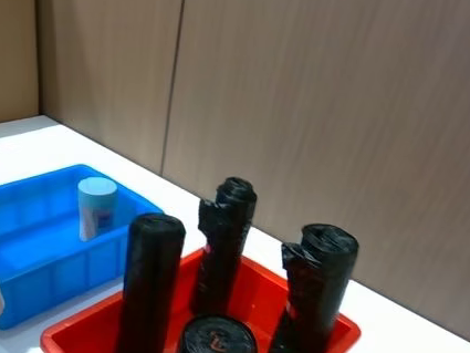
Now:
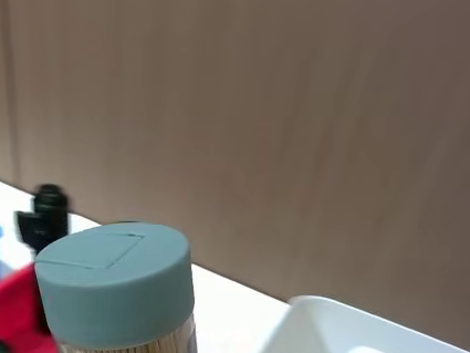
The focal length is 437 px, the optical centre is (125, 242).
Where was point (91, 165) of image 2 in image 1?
[245, 162]
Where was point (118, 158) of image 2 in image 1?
[277, 159]
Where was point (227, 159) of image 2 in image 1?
[405, 173]
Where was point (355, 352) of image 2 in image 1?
out of view
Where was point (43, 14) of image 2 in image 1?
[224, 11]
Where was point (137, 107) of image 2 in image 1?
[310, 110]
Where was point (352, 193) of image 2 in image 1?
out of view
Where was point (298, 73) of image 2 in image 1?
out of view
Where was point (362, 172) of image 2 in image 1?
out of view
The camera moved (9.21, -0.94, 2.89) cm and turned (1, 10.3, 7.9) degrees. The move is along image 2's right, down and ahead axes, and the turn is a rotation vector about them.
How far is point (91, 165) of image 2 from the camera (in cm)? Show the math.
In image 1: (245, 162)
Lens distortion: small
Without the rotation = (245, 162) rotated by (-1, -10.3, -7.9) degrees = (153, 162)
Parallax in x = 153 - 91 = 62 px
Pixels from centre = 153 - 125 = 28 px
Depth = (focal length * move right - pixels from centre * move ahead) / parallax = (437 * 9.21 - 28 * 2.89) / 62 = (4024.77 - 80.92) / 62 = 3943.85 / 62 = 63.6 cm
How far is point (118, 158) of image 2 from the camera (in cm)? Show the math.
In image 1: (277, 159)
Lens distortion: small
Without the rotation = (277, 159) rotated by (-1, -10.3, -7.9) degrees = (182, 156)
Parallax in x = 182 - 118 = 64 px
Pixels from centre = 182 - 125 = 57 px
Depth = (focal length * move right - pixels from centre * move ahead) / parallax = (437 * 9.21 - 57 * 2.89) / 64 = (4024.77 - 164.73) / 64 = 3860.04 / 64 = 60.3 cm
